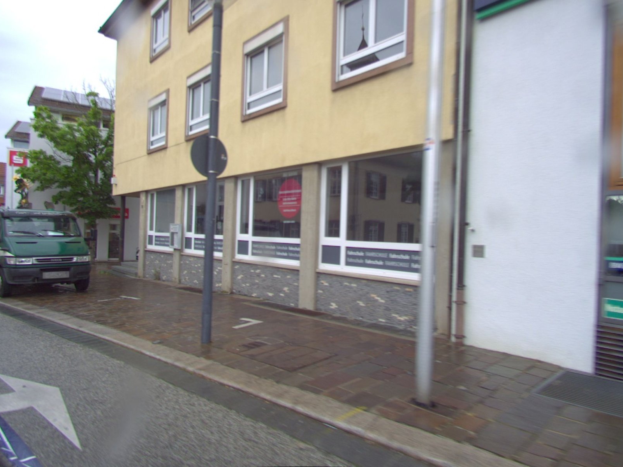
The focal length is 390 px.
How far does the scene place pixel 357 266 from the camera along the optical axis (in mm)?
7102

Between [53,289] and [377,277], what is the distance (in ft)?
31.6

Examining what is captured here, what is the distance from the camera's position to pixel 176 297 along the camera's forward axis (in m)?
12.3

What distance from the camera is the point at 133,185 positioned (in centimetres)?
1512

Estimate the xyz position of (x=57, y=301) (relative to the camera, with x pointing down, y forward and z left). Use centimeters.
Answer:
(156, 915, 606)

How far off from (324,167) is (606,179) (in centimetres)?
469

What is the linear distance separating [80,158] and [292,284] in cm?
1813

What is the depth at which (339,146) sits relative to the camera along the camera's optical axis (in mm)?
7224

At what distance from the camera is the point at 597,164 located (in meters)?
4.19

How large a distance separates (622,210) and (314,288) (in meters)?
4.96

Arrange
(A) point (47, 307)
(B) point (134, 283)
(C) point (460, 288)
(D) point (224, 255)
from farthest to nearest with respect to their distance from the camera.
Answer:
(B) point (134, 283) → (D) point (224, 255) → (A) point (47, 307) → (C) point (460, 288)

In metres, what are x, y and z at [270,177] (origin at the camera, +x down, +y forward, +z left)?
(-1.55, 10.95, 1.14)

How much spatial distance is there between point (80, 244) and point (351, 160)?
790cm

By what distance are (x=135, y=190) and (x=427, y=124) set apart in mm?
14034

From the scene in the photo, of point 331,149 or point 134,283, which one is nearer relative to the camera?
point 331,149

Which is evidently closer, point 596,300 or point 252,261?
point 596,300

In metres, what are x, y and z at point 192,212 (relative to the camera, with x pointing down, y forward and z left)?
(-0.62, 11.84, 3.65)

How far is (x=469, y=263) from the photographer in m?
5.18

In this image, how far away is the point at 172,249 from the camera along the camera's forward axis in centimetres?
1235

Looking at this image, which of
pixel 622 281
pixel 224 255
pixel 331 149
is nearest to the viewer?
pixel 622 281

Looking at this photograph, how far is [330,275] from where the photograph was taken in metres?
7.48

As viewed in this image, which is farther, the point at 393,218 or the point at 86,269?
the point at 393,218

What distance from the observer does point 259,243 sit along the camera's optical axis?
9335 millimetres
